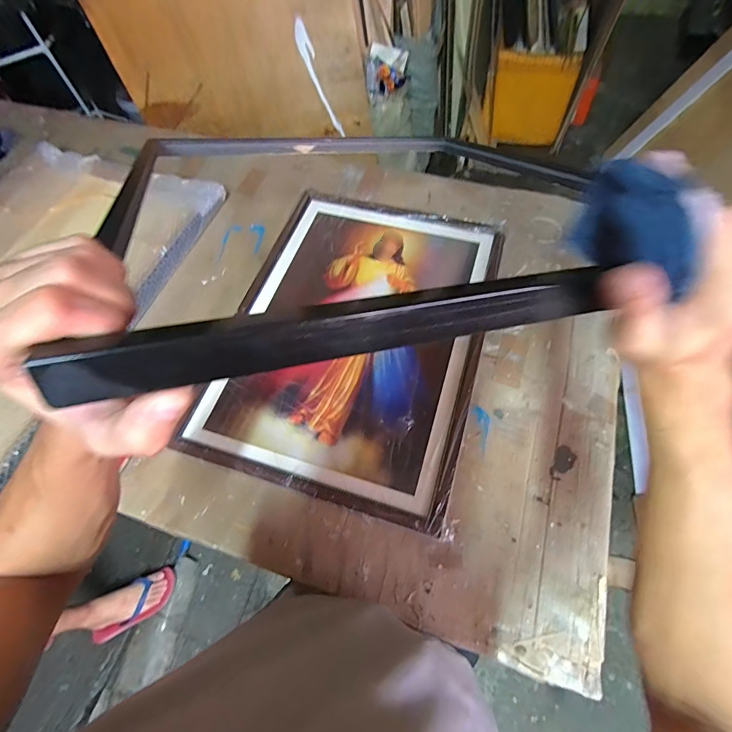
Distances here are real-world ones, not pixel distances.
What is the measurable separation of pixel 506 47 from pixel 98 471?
2467 millimetres

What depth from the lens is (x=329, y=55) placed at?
1.362 m

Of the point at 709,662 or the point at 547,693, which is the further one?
the point at 547,693

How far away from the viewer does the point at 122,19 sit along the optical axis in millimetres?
1245

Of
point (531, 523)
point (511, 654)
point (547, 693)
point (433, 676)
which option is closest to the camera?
point (433, 676)

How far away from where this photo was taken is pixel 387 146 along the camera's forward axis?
2.420 ft

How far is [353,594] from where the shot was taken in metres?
0.582

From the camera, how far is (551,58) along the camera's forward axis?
1.955 m

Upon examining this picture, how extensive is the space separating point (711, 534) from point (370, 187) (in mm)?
960

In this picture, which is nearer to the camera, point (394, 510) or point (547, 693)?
point (394, 510)

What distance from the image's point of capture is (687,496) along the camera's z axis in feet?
0.816

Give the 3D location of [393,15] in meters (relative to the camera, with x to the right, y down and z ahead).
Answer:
(0.101, -1.298, 1.522)

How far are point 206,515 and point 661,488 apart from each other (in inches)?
23.82

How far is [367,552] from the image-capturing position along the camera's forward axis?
1.995ft

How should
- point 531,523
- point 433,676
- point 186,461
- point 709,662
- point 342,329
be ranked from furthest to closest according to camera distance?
point 186,461, point 531,523, point 433,676, point 709,662, point 342,329

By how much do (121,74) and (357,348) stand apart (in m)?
1.728

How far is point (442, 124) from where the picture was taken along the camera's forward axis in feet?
6.792

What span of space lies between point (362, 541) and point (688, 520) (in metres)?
0.450

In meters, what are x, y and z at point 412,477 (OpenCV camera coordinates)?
(0.073, 0.175, 0.646)

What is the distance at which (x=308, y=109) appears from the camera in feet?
4.822

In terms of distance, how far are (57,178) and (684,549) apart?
141.5 centimetres

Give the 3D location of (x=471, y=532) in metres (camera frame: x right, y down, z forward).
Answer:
(0.157, 0.248, 0.613)

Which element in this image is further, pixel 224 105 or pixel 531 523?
pixel 224 105
